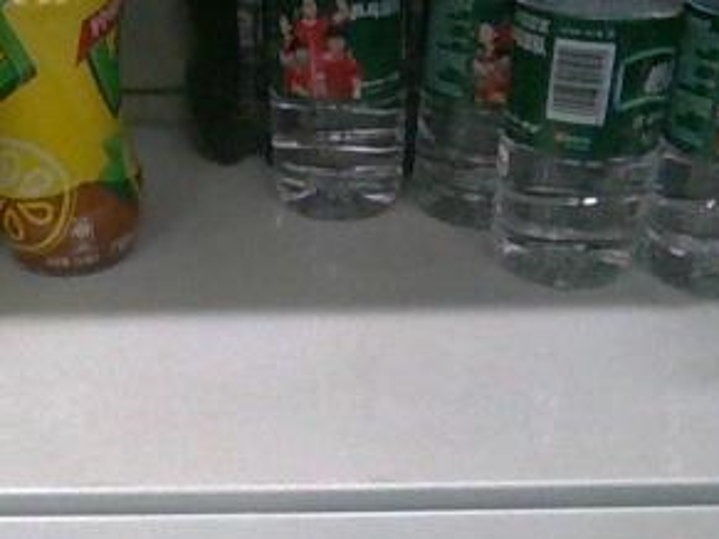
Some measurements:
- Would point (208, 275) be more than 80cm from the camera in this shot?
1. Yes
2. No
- 2
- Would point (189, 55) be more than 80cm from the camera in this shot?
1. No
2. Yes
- 1
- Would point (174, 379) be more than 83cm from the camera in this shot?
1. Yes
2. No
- 2
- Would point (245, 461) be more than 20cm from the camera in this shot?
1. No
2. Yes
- 2
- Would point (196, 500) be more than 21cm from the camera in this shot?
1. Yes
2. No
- 1
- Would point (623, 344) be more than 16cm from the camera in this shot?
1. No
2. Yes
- 2
